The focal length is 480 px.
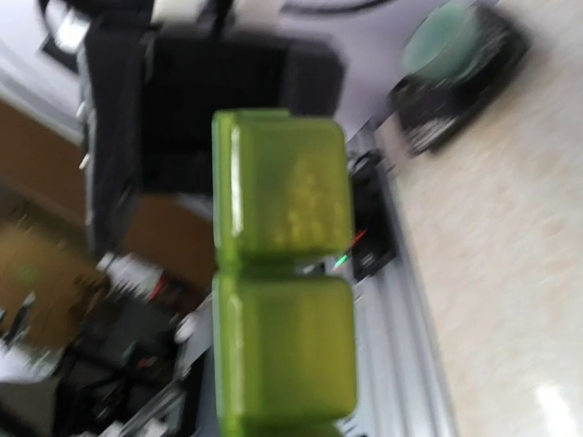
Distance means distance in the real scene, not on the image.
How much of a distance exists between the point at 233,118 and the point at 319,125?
0.01 metres

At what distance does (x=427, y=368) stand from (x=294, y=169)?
1.248 ft

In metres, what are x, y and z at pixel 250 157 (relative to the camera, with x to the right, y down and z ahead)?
(-0.007, -0.010, 0.079)

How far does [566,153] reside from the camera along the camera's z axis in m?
0.39

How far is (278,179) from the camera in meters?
0.08

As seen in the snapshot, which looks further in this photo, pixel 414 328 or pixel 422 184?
pixel 422 184

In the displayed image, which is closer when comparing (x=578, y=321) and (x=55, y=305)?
(x=578, y=321)

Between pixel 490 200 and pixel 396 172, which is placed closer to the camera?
pixel 490 200

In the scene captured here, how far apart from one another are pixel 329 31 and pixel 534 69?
319mm

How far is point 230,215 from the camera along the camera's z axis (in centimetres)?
7.8

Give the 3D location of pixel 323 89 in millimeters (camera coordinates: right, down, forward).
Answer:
(11, -44, 162)

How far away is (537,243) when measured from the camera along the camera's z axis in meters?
0.38

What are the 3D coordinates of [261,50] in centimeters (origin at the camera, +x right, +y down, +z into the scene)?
(-1.1, -6.1, 17.0)

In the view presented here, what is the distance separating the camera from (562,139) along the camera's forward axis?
0.41m

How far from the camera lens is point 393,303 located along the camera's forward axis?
49.9 cm

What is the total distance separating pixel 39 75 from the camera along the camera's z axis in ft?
2.39

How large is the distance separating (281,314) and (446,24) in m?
0.61

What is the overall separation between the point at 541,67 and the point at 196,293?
31.63 inches

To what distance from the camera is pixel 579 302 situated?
12.47 inches

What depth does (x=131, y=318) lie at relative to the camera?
15.511 feet

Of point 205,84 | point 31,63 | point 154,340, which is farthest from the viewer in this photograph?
point 154,340

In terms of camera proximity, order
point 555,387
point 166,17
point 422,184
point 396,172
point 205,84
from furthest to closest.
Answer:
point 396,172 → point 422,184 → point 555,387 → point 166,17 → point 205,84

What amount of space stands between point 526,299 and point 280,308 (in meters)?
0.34
